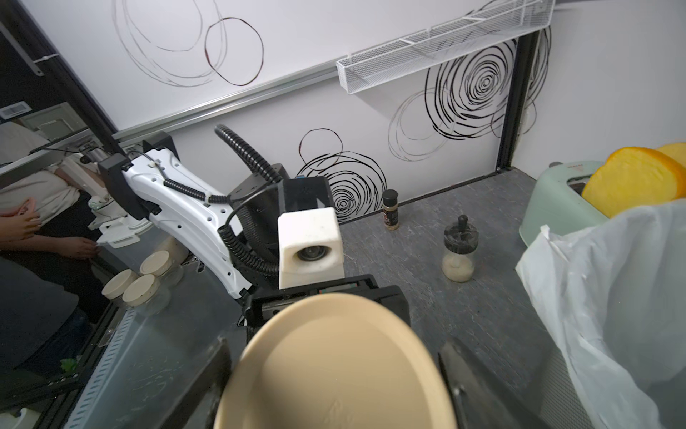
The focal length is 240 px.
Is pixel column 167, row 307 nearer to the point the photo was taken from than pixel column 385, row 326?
No.

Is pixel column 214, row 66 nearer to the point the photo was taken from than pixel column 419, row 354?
No.

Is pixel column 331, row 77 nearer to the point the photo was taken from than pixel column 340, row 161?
Yes.

